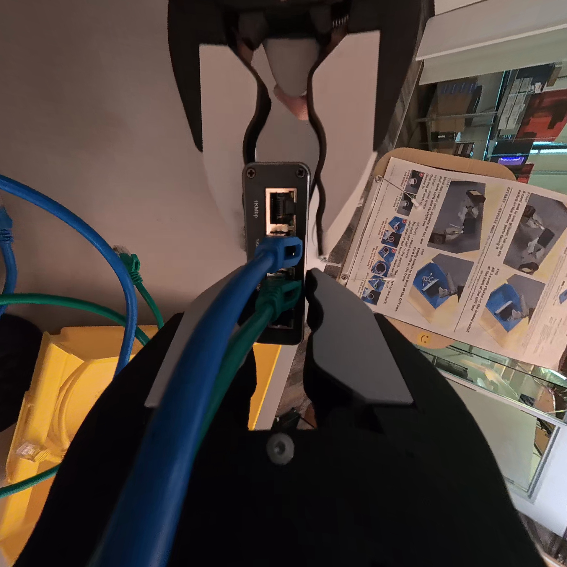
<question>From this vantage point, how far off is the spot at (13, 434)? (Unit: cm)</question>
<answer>24.8</answer>
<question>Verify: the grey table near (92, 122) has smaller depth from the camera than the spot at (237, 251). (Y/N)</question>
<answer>Y</answer>
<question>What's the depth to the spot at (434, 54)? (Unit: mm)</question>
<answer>2435</answer>
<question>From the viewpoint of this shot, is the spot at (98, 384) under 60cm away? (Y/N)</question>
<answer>Y</answer>
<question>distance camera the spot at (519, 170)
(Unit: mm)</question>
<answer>3564</answer>
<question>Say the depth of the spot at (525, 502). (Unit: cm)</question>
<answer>274.2</answer>
